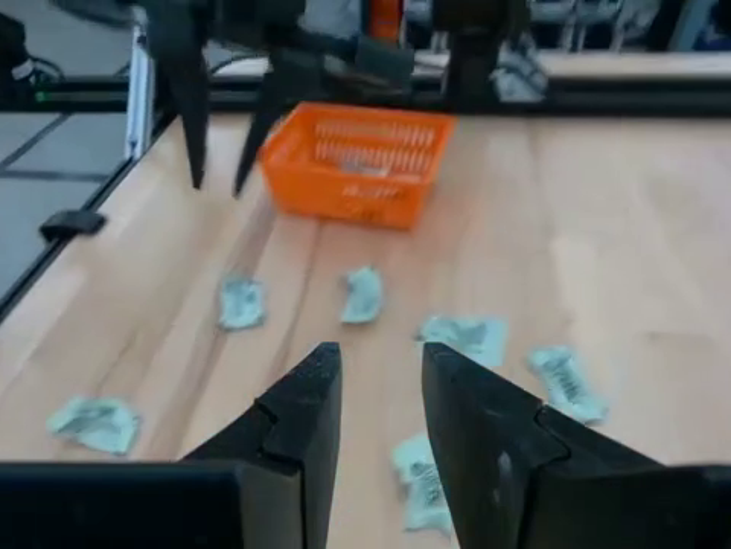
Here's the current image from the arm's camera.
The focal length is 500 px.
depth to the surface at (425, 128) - 18.1 inches
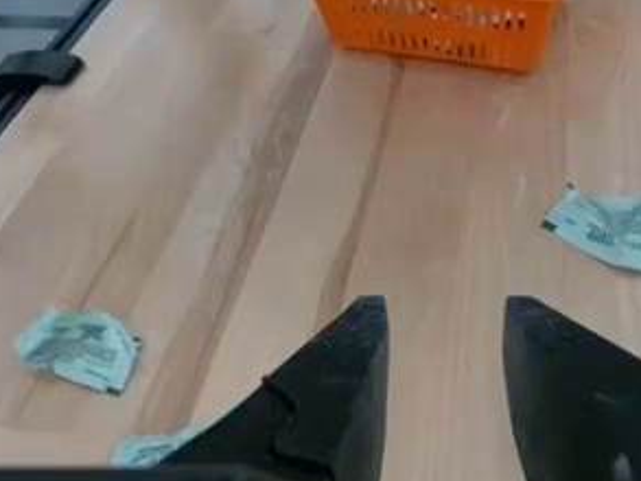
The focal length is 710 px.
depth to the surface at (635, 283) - 11.5 inches
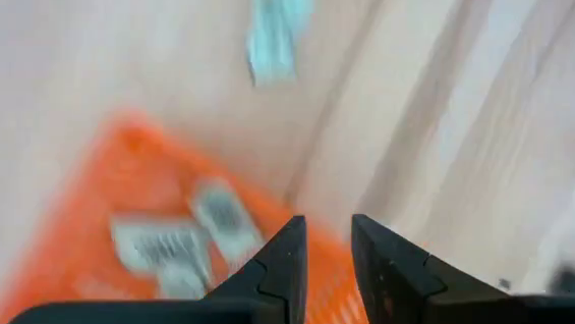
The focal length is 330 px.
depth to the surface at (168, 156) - 7.5 inches
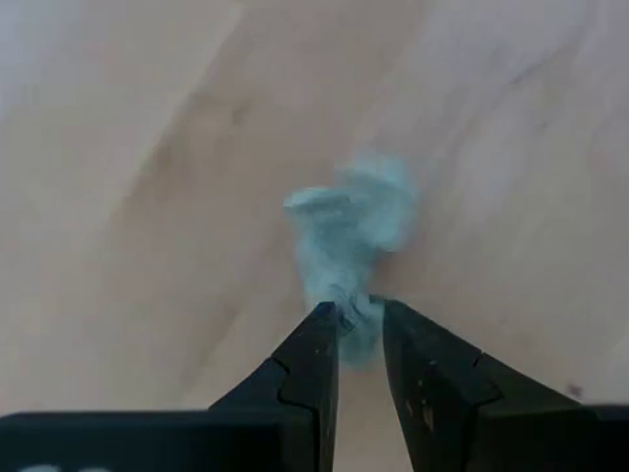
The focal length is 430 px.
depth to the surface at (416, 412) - 3.2 inches
